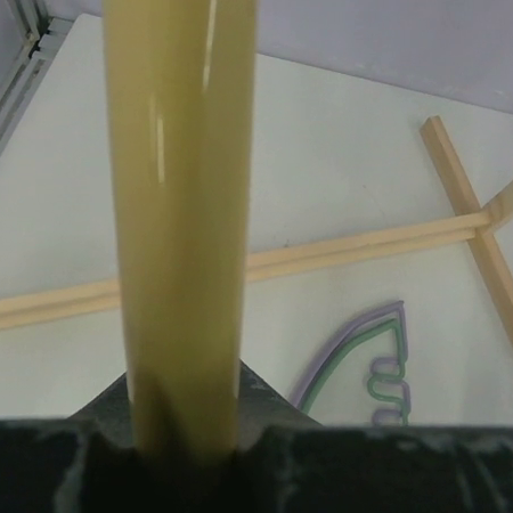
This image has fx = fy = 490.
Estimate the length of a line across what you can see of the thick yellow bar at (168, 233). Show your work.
True size ~ 1.6 cm
Edge pixels: (117, 233), (245, 233)
Apparent size = 245 - 117 = 128 px
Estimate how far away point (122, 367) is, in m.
0.454
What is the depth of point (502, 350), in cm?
46.0
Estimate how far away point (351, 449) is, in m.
0.033
